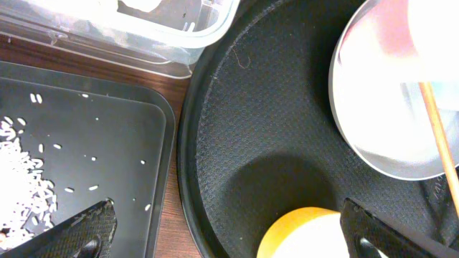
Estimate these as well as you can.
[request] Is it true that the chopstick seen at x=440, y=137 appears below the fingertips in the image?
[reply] Nope.
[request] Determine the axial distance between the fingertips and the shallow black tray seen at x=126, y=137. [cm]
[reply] Something like 9.8 cm.
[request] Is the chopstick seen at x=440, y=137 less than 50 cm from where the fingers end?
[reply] Yep.
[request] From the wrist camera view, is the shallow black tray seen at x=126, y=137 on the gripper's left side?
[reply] Yep.
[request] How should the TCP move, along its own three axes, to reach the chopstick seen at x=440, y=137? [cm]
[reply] Move the gripper 19.7 cm right, 2.9 cm down and 12.0 cm forward.
